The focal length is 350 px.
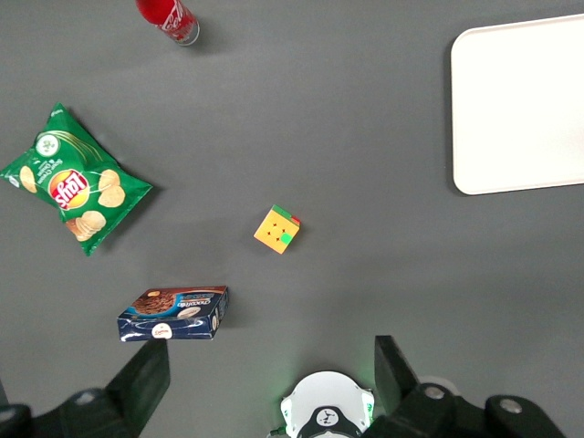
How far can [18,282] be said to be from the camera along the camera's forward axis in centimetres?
68.4

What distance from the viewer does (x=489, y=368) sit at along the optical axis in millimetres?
696

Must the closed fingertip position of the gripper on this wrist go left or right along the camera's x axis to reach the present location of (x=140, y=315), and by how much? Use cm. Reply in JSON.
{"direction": "left", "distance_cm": 23.6}

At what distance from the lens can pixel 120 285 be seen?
684mm

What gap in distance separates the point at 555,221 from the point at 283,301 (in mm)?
506

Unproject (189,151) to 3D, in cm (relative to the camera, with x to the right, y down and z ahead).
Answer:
(-18.4, -12.6, 61.8)

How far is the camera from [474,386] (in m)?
0.709

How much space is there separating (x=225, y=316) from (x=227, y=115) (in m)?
0.377

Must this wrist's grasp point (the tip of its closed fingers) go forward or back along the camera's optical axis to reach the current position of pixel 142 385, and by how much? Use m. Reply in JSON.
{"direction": "back", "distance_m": 0.038}

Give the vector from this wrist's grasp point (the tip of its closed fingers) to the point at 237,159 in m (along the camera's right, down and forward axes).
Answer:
(-0.087, -0.165, 0.455)

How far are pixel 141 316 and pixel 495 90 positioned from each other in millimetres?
676

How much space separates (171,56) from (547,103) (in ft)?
2.002

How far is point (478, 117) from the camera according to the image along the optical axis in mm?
578

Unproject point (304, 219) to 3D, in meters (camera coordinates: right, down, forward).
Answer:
(0.018, -0.008, 0.640)

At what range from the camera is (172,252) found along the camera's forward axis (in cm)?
66.7

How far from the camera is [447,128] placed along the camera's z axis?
590 mm

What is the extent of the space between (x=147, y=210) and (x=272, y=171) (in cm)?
24.2

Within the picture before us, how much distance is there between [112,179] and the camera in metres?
0.569

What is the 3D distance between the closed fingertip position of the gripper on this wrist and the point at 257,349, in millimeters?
585

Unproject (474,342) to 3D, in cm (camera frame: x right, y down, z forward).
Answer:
(35.0, 23.0, 68.1)

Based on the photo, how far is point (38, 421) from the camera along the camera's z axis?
0.341 feet

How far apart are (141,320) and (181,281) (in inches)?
5.42
